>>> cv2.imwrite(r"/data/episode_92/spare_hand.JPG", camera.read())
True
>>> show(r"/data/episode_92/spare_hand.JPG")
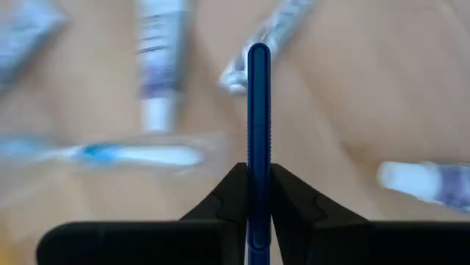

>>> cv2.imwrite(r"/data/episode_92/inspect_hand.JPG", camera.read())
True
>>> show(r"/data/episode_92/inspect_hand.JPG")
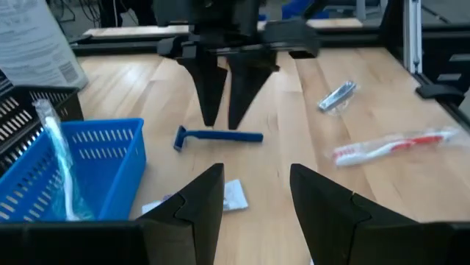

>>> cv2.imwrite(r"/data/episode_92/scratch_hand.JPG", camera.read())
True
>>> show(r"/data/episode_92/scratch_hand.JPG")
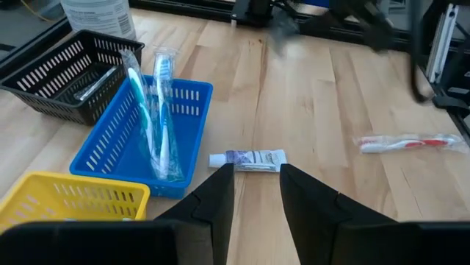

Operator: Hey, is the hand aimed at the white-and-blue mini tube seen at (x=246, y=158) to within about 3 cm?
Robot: no
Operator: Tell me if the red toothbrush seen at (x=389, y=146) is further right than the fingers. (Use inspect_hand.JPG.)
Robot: yes
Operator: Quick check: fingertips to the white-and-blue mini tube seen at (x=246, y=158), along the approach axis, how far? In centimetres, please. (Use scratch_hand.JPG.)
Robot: approx. 16.4 cm
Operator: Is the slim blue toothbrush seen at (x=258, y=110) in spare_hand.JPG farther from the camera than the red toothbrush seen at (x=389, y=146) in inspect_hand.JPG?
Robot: no
